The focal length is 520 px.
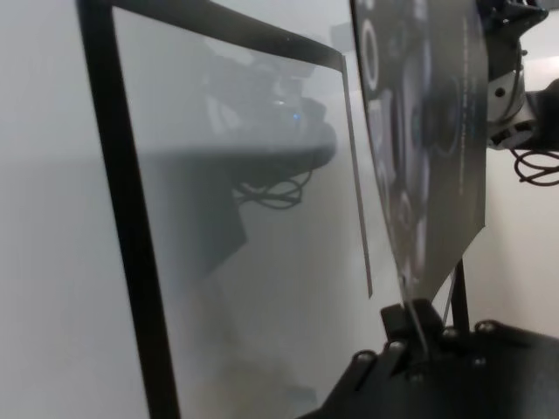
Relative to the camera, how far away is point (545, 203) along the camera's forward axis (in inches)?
49.59

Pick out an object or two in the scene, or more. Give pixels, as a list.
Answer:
- poster [428,140]

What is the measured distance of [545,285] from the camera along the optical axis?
50.22 inches

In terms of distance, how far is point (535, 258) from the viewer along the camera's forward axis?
127.5 cm

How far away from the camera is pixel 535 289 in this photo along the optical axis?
1.28 meters

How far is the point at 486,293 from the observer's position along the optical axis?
4.295ft

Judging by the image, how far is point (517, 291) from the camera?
50.70 inches

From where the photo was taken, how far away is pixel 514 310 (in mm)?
1290

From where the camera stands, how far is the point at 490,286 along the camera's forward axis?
4.283 feet
